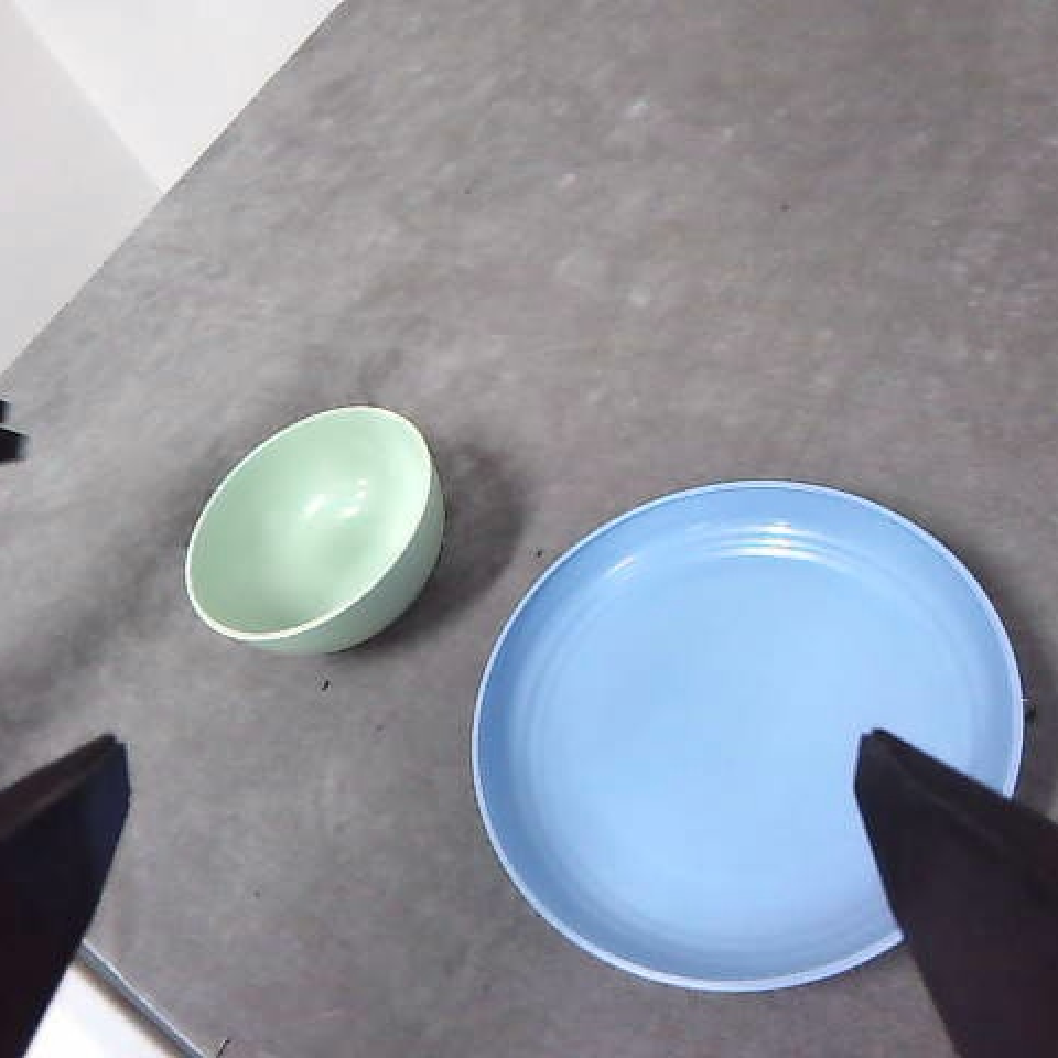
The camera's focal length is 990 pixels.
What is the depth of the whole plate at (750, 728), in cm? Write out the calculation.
Real size ≈ 19.5 cm
Edge pixels: (578, 944), (903, 519)
Size in the image = √((903 − 578)² + (944 − 519)²) = 535 px
Depth = focal length × real size ÷ size in the image = 990 × 19.5 ÷ 535 = 36.1 cm
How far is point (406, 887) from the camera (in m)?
0.402
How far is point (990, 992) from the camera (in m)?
0.095
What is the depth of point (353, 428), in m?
0.525
